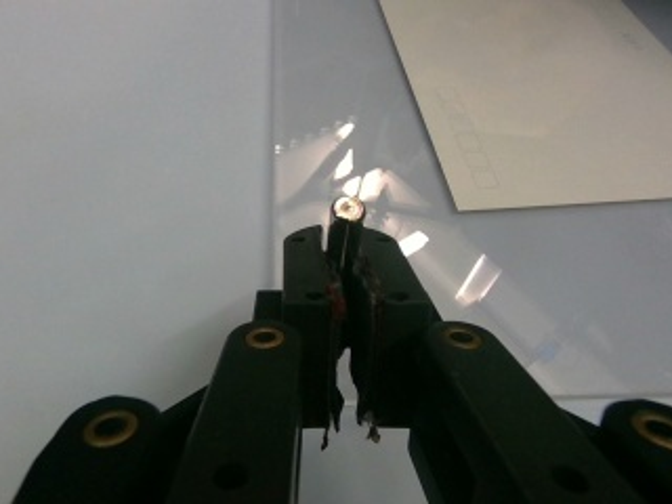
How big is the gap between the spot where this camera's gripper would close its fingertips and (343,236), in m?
0.023

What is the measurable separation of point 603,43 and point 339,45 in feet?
0.443

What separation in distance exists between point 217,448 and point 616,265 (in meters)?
0.158

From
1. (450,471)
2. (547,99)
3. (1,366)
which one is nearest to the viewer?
(450,471)

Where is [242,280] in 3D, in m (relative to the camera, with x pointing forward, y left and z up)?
(0.148, 0.031, -0.009)

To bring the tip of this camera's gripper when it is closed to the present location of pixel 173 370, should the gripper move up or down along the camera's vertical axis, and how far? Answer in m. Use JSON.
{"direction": "down", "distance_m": 0.027}

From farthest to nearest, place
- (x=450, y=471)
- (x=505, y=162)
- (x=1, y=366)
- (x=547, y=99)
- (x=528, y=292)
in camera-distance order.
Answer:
1. (x=547, y=99)
2. (x=505, y=162)
3. (x=528, y=292)
4. (x=1, y=366)
5. (x=450, y=471)

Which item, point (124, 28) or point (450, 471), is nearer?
point (450, 471)

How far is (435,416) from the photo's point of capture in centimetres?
7.2

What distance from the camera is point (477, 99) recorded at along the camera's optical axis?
211 mm

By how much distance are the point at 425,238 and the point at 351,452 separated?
0.252 ft

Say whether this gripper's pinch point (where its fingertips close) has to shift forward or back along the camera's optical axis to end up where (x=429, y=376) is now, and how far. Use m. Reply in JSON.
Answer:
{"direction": "back", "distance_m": 0.041}

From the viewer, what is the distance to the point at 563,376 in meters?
0.139

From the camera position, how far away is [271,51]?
0.222 m

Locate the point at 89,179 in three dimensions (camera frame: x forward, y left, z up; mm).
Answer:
(167, 95, 28)

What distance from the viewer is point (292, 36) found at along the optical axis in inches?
9.07

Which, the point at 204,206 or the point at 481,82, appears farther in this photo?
the point at 481,82

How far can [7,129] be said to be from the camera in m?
0.179

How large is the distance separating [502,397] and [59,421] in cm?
11.6

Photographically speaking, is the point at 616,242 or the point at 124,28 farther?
the point at 124,28

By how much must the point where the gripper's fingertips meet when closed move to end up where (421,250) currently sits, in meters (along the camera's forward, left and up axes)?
(0.047, -0.030, 0.008)

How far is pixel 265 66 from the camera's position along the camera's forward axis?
0.215 m

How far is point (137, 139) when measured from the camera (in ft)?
0.595

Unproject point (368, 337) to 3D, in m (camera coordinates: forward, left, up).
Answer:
(0.082, -0.006, -0.015)

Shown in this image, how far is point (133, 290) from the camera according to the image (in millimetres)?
143

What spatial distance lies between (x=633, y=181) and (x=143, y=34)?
0.763 feet
